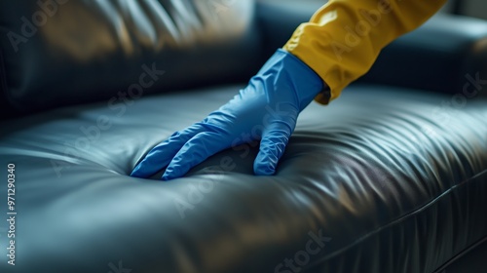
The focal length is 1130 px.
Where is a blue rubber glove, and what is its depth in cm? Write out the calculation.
Pixel: (243, 121)
Edges: (132, 175), (318, 76)
Size in pixels = sqrt((318 - 132)^2 + (175 - 76)^2) = 211 px
Physical size ≈ 20.5 cm
Depth = focal length * physical size / size in pixels = 1130 * 20.5 / 211 = 109.8 cm
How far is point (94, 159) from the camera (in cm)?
105.7
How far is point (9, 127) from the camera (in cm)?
112.5
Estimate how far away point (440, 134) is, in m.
1.182
